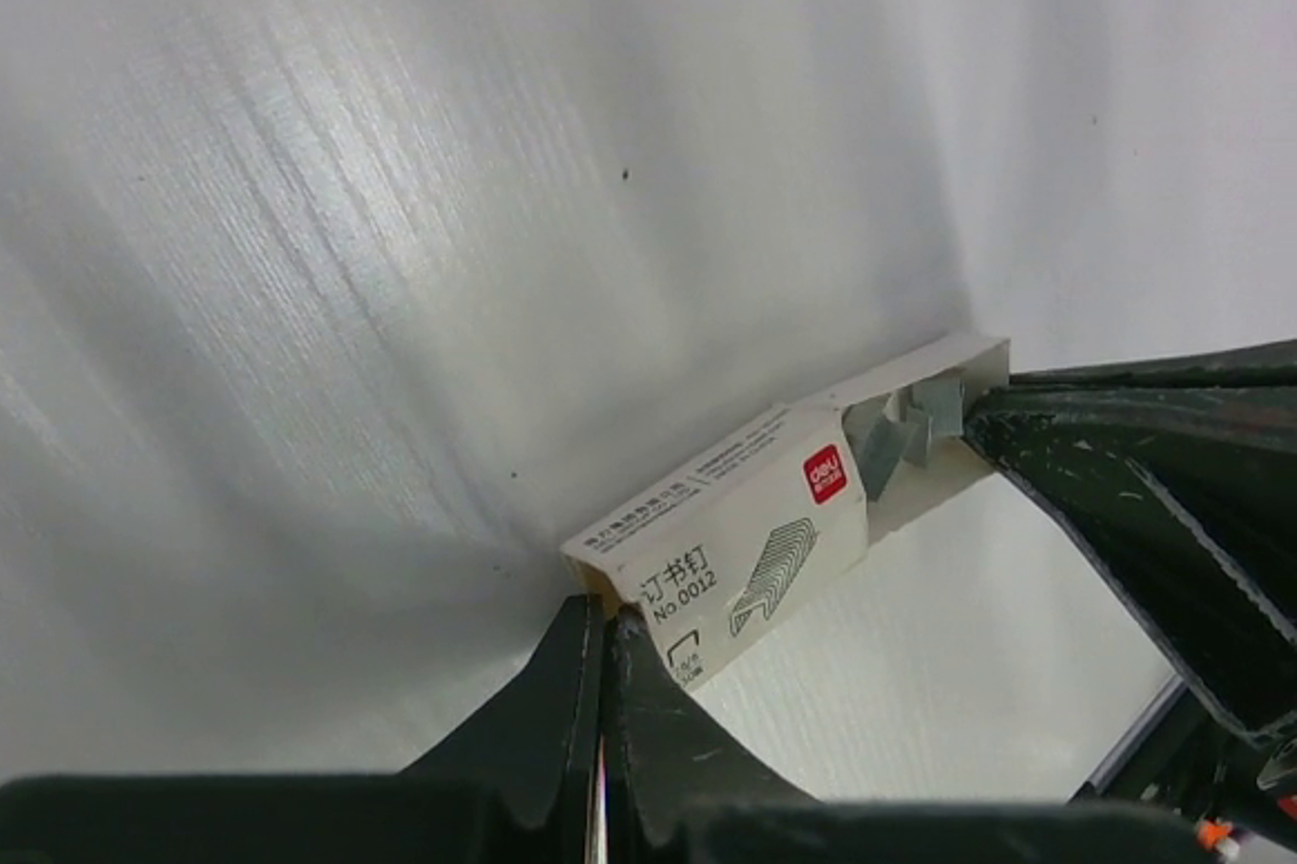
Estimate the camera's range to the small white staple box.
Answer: Approximately 14.2 centimeters.
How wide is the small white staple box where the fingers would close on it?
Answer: Something like 3.2 centimeters.
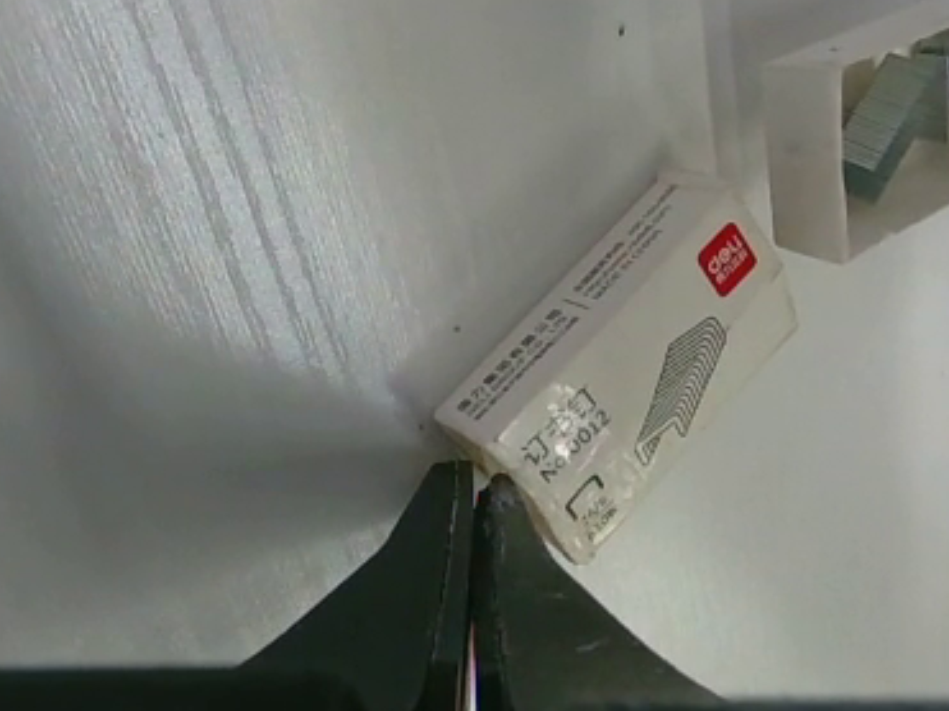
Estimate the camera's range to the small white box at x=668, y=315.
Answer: Approximately 14.3 centimeters.
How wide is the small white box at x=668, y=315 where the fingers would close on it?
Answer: Something like 3.1 centimeters.
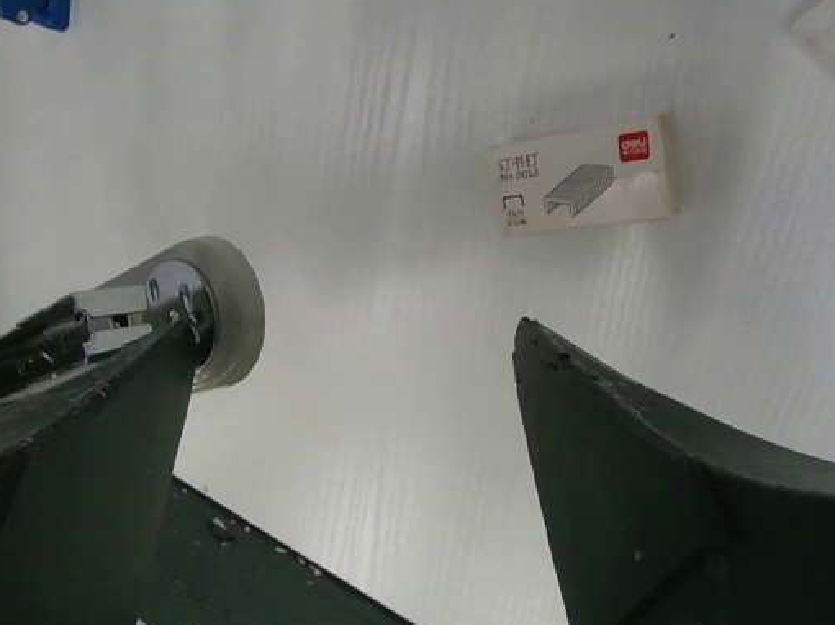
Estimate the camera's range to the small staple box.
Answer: Approximately 18.9 centimeters.
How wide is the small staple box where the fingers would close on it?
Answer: Something like 2.9 centimeters.
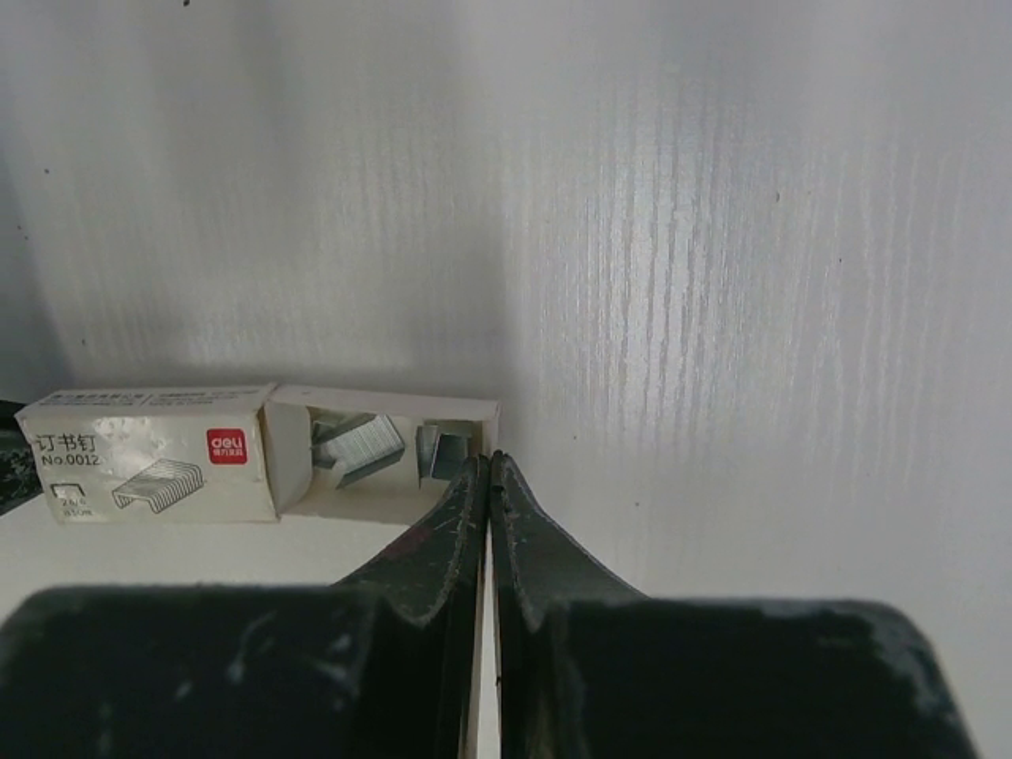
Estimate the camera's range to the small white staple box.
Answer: Approximately 13.9 centimeters.
